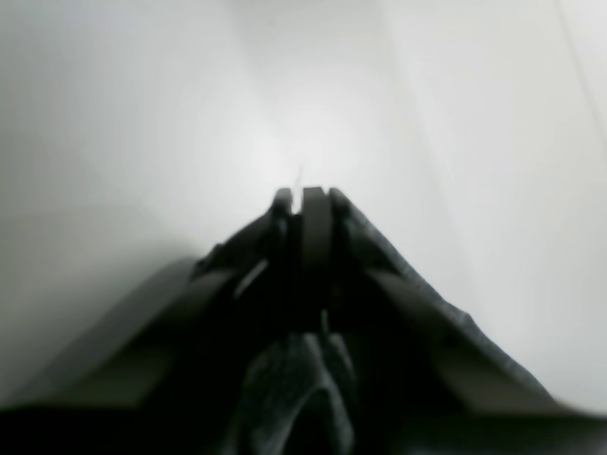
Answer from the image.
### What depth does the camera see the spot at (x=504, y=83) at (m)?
The spot at (x=504, y=83) appears at a camera distance of 0.263 meters.

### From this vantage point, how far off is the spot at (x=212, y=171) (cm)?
The spot at (x=212, y=171) is at a depth of 14.9 centimeters.

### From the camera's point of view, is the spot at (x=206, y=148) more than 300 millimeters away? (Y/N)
N

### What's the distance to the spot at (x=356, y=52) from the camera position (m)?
The spot at (x=356, y=52) has a depth from the camera of 0.197 meters.

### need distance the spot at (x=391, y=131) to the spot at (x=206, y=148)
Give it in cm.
A straight line from the spot at (x=391, y=131) to the spot at (x=206, y=148) would be 11.0 centimeters long.

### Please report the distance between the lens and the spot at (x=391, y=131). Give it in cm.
Relative to the camera, the spot at (x=391, y=131) sits at a depth of 20.2 centimeters.

